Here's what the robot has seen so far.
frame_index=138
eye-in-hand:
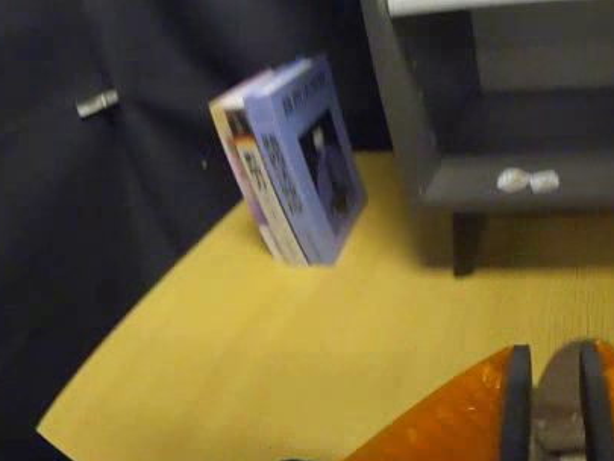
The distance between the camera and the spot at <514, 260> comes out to 19.7 in.
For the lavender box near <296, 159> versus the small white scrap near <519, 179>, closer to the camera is the small white scrap.
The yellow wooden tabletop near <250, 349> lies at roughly 20.8 in from the camera.
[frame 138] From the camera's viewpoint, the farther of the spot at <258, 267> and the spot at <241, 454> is the spot at <258, 267>.
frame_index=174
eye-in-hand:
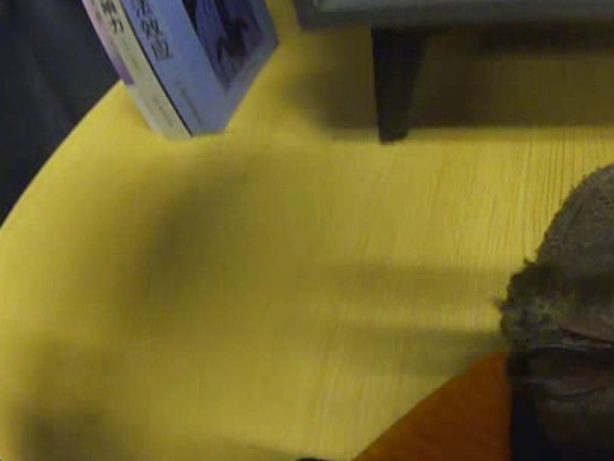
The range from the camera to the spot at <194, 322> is 12.0 in.
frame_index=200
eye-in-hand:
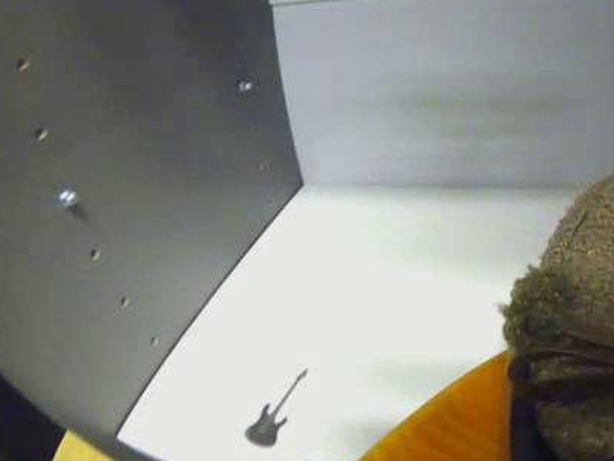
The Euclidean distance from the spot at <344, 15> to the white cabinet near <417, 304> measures 8.7 in.
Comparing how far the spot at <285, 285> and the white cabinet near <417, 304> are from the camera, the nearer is the white cabinet near <417, 304>.
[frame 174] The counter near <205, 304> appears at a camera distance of 12.2 in.
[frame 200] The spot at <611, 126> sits 11.0 in from the camera.
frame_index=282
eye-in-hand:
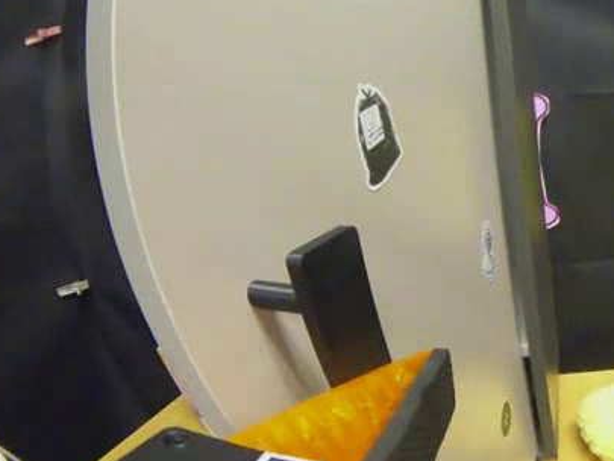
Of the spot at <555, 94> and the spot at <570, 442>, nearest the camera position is the spot at <570, 442>.
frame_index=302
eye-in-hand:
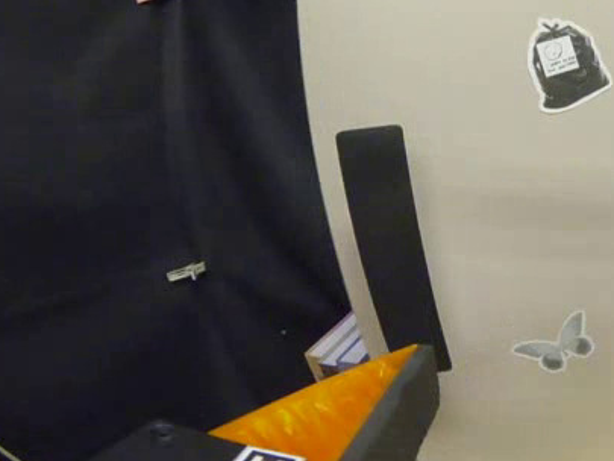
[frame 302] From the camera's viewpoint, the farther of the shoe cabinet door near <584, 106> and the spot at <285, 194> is the spot at <285, 194>.
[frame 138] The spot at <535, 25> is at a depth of 21.5 in.
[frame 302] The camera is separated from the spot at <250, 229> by 42.9 in.
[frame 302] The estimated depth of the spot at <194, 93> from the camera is 41.2 in.
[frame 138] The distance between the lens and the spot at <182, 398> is 19.4 in.
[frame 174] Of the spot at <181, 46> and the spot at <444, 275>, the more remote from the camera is the spot at <181, 46>.
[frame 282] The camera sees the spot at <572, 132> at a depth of 32.6 in.
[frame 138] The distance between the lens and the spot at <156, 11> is 34.7 in.
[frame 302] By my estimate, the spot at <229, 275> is 44.3 in from the camera.
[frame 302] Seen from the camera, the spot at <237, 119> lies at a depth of 39.9 in.
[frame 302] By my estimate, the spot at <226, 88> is 39.7 in from the camera.
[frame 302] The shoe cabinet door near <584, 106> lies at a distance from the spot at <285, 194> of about 31.9 in.
